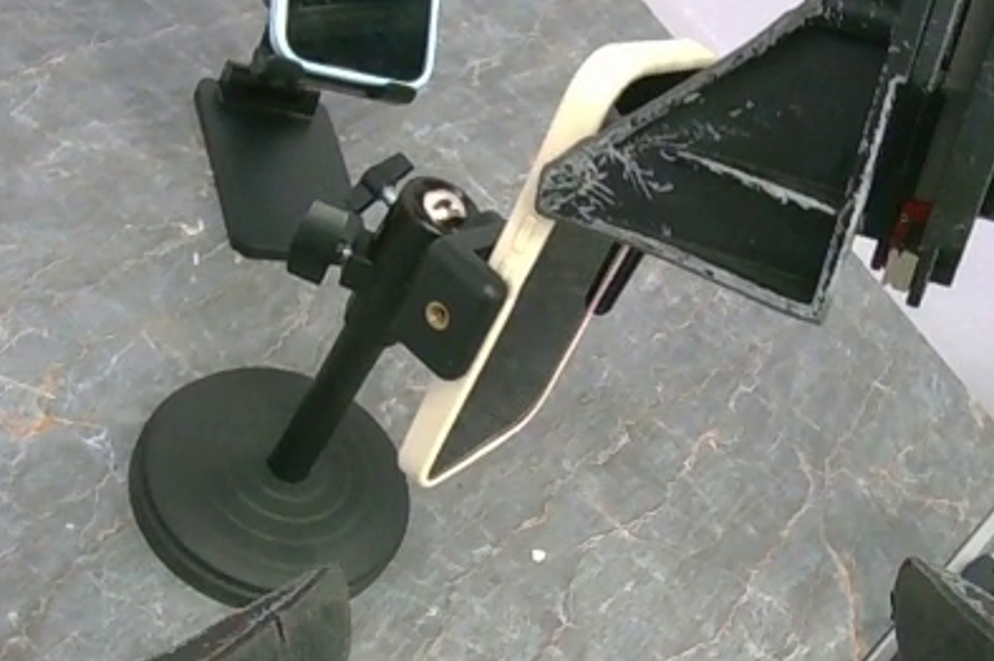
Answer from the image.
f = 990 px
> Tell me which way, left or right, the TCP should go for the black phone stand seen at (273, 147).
Left, judging by the image.
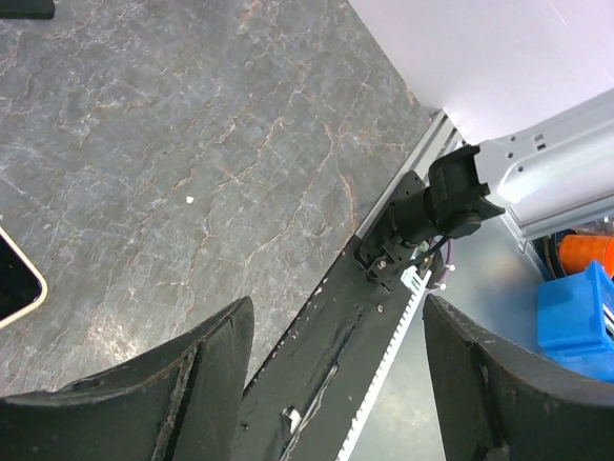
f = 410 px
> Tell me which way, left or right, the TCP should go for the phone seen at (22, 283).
Left, judging by the image.
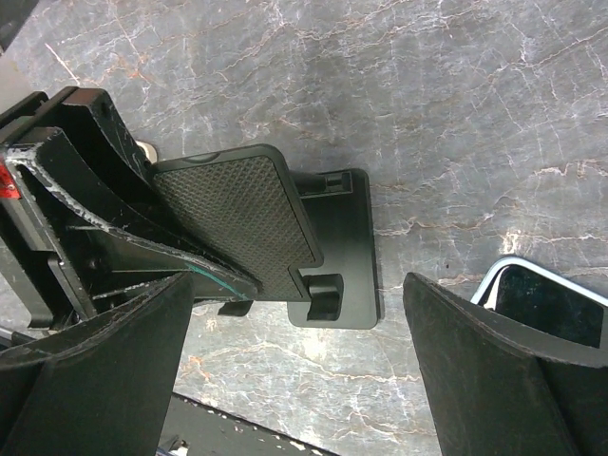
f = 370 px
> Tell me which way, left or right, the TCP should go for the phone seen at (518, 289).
Right, judging by the image.
